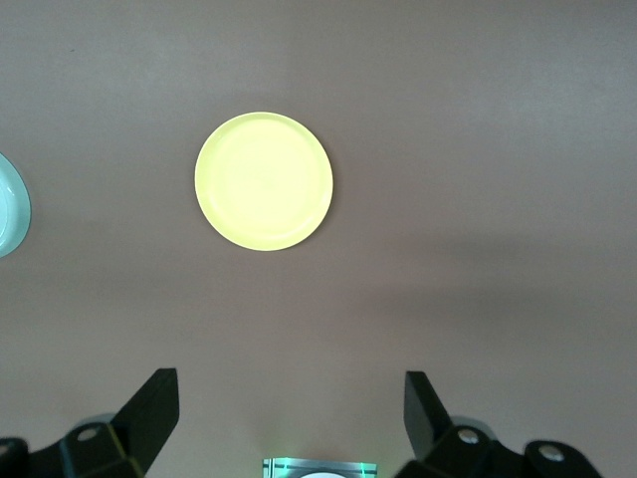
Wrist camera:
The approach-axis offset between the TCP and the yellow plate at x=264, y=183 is 38.1cm.
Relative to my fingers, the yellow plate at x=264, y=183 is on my left.
